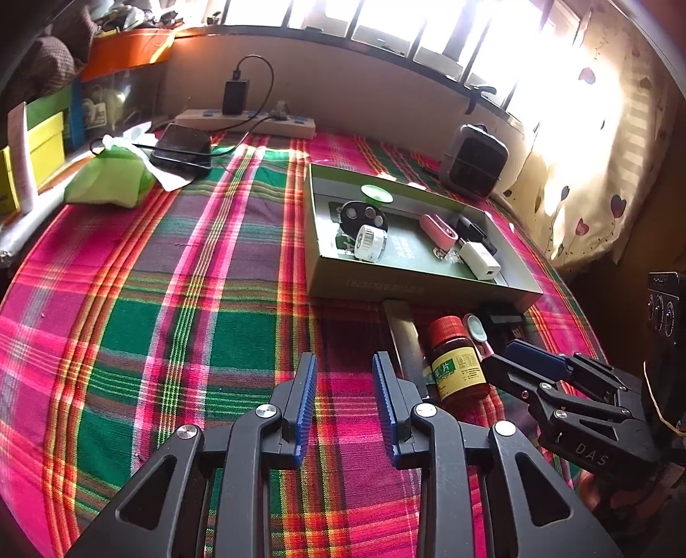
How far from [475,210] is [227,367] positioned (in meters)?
0.337

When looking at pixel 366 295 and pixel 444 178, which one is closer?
pixel 366 295

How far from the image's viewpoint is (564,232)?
48.9 cm

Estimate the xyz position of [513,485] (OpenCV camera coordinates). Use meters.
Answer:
(0.043, 0.048, 0.042)

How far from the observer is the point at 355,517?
94 mm

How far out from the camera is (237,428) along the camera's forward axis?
68 millimetres

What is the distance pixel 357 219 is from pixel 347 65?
445mm

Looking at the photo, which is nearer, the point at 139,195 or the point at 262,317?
the point at 262,317

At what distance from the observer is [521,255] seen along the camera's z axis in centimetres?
36.0

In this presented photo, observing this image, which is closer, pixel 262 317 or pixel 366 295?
pixel 262 317

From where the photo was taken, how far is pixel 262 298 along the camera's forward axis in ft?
0.544

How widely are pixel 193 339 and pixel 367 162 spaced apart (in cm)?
38.5

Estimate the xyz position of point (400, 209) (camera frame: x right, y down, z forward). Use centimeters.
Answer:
(6.9, -9.6, 29.4)

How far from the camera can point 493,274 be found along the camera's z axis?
259mm

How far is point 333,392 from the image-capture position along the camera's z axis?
13.9 cm

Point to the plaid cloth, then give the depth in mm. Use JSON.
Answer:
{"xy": [171, 301], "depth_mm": 144}

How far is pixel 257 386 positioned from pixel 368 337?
0.078 meters

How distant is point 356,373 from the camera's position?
15.0 centimetres
